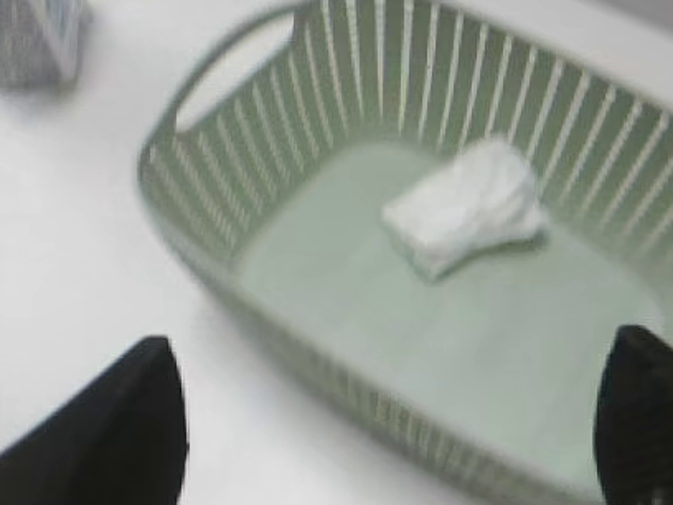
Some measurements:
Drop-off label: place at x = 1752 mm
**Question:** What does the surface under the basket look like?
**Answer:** A plain white surface

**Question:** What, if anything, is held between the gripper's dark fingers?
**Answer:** The gripper isn't holding anything.

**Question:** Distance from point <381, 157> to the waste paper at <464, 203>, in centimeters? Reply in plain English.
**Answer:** The distance separating the waste paper at <464, 203> and point <381, 157> is roughly 5.1 cm.

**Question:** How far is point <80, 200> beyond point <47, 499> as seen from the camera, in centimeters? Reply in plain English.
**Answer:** Relative to the camera, point <80, 200> is deeper than point <47, 499> by 27.7 cm.

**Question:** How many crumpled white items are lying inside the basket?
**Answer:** Just one

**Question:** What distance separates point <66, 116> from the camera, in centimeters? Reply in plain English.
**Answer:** Point <66, 116> lies at roughly 38.2 cm from the camera.

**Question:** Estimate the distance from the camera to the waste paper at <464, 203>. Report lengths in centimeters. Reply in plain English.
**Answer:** Relative to the camera, the waste paper at <464, 203> sits at a depth of 32.9 cm.

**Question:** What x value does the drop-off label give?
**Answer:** 1752 mm

